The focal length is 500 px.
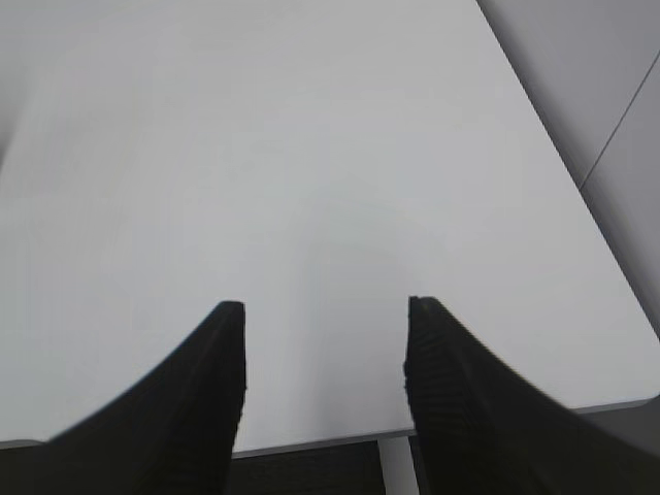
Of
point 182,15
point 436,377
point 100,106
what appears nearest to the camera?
point 436,377

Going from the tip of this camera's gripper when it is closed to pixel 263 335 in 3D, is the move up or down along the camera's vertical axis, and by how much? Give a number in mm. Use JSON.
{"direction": "down", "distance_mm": 52}

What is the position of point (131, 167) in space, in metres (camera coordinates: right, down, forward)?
(-0.177, -0.054, 0.447)

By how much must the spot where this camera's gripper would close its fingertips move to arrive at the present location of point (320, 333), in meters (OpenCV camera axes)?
(-0.008, 0.051, 0.248)

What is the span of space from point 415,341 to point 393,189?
344 millimetres

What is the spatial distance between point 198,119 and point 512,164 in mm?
298

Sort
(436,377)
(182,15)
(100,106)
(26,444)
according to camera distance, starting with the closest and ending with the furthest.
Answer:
1. (436,377)
2. (26,444)
3. (100,106)
4. (182,15)

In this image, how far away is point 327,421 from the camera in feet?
1.10

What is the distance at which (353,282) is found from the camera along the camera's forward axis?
39.4 centimetres

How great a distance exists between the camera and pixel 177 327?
0.37 meters

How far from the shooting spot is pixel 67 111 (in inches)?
18.89

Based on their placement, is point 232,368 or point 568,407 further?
point 568,407

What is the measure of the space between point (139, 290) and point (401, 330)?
19.8 centimetres

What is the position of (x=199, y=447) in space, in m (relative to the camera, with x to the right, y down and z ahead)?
(-0.022, 0.035, 0.083)

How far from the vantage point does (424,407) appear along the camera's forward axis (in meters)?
0.10

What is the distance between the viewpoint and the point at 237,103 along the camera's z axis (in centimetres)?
50.1

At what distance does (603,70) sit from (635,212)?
0.13m

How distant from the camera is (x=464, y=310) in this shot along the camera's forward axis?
1.257ft

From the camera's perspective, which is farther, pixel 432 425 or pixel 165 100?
pixel 165 100

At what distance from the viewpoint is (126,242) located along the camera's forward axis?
405mm

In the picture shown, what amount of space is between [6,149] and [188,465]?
470 millimetres

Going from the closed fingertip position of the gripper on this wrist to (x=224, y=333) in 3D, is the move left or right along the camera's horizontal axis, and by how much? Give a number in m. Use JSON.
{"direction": "left", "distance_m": 0.020}

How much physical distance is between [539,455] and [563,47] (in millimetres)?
525

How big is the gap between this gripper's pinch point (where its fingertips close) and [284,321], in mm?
258

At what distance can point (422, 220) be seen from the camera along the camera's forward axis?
0.43 metres

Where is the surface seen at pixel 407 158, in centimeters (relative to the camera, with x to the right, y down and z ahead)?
(7.0, -6.5, 46.9)

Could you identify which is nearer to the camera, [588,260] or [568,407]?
[568,407]
